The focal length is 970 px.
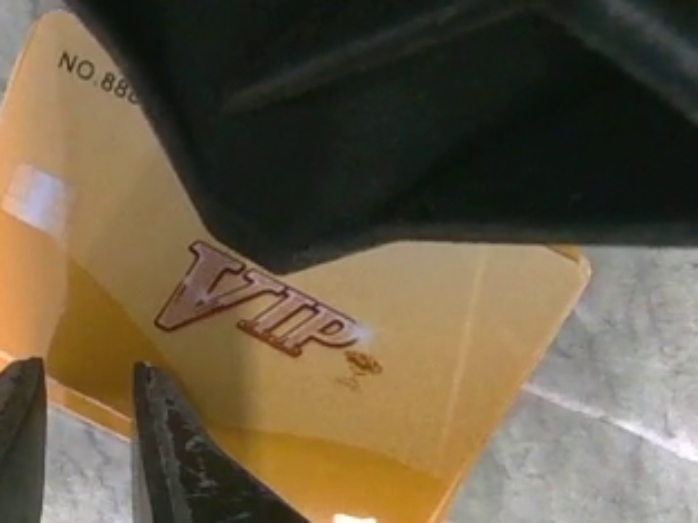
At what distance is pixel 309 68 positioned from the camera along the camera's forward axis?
0.267ft

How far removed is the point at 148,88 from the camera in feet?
0.307

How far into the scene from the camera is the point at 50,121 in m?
0.140

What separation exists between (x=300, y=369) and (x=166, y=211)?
31 millimetres

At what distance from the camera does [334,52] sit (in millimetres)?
77

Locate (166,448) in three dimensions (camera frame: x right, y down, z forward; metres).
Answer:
(-0.020, 0.020, 0.104)

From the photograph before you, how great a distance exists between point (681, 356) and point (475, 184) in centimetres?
7.6

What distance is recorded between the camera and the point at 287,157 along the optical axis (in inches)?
3.96

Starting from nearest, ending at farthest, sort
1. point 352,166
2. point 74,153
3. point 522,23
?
point 522,23
point 352,166
point 74,153

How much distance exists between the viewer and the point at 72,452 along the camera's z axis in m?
0.163

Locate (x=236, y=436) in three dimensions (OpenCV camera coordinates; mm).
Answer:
(-18, 27, 150)

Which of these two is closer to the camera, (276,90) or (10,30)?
(276,90)

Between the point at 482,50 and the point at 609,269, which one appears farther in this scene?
the point at 609,269

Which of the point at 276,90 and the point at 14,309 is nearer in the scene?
the point at 276,90

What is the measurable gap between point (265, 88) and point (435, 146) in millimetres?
17

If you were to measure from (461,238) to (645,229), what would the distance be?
0.025m

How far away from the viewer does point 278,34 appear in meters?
0.083

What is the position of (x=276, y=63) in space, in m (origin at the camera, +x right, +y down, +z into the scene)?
(-0.007, -0.017, 0.085)

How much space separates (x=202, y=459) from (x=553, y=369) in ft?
0.233

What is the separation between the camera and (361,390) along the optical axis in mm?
148

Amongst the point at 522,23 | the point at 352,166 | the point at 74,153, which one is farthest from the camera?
the point at 74,153

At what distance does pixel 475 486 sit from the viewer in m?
0.161

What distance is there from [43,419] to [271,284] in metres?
0.040
